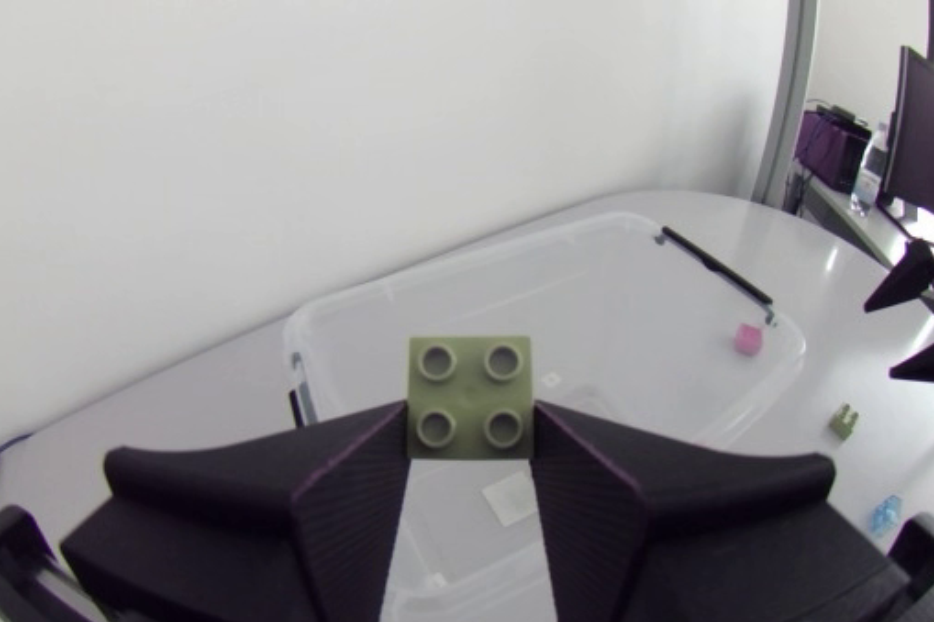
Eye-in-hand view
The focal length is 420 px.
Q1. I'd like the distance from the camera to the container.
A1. 24.5 cm

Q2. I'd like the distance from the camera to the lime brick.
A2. 9.8 cm

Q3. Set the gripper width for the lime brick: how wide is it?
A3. 3.0 cm

